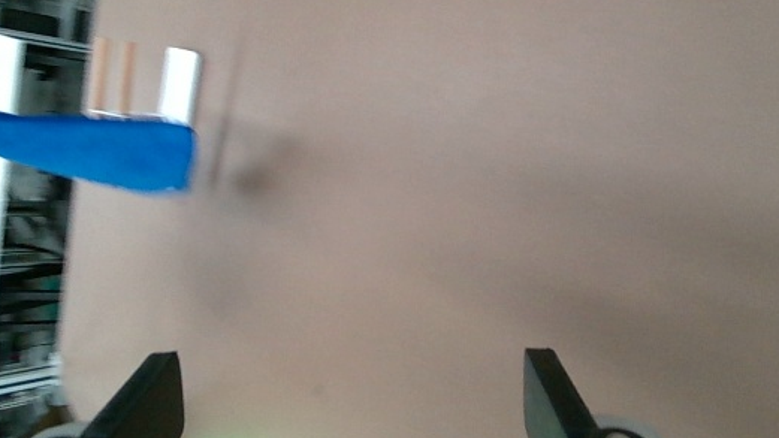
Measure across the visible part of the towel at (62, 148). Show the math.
True size ≈ 7.2 cm
Opposite edges: (60, 175), (66, 116)
Apparent size = √((66 − 60)² + (175 − 116)²) = 59 px
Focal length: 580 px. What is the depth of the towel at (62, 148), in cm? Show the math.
Distance from the camera = focal length × true size / apparent size = 580 × 7.2 / 59 = 70.8 cm
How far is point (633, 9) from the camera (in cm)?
43.9
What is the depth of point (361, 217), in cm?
64.9
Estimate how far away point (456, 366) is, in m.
0.533
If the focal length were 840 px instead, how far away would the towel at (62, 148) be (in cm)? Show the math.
Distance from the camera = focal length × true size / apparent size = 840 × 7.2 / 59 = 102.5 cm
